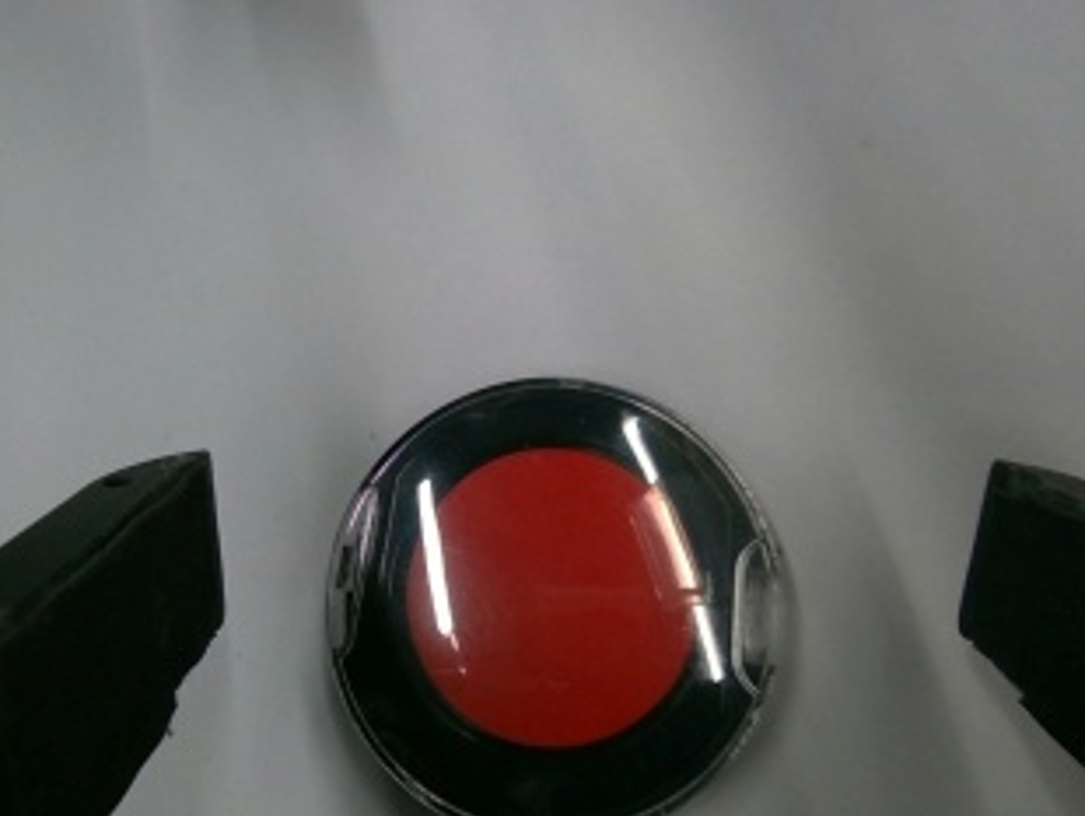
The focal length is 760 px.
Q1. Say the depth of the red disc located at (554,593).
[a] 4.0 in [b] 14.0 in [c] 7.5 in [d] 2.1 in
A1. [a] 4.0 in

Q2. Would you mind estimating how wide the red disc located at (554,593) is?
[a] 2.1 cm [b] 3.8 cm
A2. [b] 3.8 cm

